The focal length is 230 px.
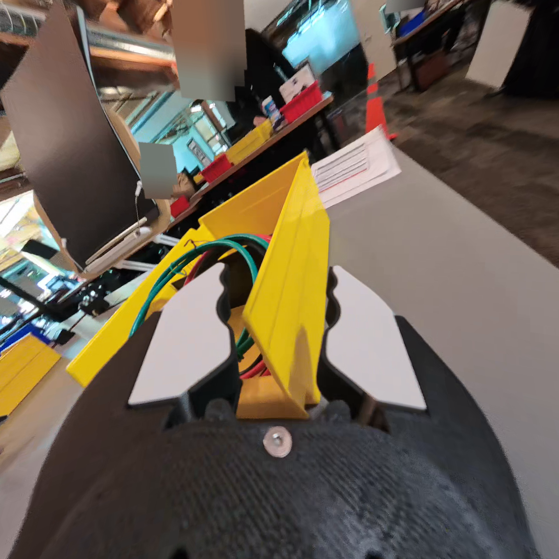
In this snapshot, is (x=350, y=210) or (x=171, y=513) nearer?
(x=171, y=513)

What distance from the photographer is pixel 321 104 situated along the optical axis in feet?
4.56

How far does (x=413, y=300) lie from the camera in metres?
0.18

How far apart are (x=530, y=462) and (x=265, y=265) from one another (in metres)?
0.15

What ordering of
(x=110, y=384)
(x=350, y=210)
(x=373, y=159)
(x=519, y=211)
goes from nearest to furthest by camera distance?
(x=110, y=384)
(x=350, y=210)
(x=373, y=159)
(x=519, y=211)

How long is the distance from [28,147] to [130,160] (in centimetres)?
30.8

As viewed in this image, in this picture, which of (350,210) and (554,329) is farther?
(350,210)

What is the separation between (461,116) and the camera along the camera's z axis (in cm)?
202.5

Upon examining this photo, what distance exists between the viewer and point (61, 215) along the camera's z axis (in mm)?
518

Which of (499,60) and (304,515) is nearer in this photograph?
(304,515)

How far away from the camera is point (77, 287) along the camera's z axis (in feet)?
8.63

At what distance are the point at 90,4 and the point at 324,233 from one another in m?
5.23

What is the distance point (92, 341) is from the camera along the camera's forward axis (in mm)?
224

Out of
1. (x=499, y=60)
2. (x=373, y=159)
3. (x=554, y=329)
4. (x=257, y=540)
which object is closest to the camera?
(x=257, y=540)

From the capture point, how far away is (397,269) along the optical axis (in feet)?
0.70

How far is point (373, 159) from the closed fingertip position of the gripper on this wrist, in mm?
403

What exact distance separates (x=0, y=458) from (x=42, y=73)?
2.389ft

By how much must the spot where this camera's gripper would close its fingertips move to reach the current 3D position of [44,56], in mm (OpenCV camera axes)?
(-460, -430, 314)

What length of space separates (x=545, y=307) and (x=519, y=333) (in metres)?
0.02

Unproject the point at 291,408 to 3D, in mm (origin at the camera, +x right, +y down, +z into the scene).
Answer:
(7, 74, 135)

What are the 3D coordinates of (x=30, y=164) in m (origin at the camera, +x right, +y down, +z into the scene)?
(-0.555, -0.257, 0.523)

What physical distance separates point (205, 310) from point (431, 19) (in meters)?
4.31

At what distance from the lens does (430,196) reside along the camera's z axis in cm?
26.4

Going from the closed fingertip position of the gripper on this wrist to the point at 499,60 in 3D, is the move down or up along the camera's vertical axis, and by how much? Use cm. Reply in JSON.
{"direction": "up", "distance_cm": 149.2}

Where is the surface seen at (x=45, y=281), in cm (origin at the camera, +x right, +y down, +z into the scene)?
(-425.7, 3.4, 427.3)

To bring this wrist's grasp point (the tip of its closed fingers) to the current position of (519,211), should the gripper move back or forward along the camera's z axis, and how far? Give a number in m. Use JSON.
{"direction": "forward", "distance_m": 0.893}

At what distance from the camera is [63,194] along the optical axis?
502 mm
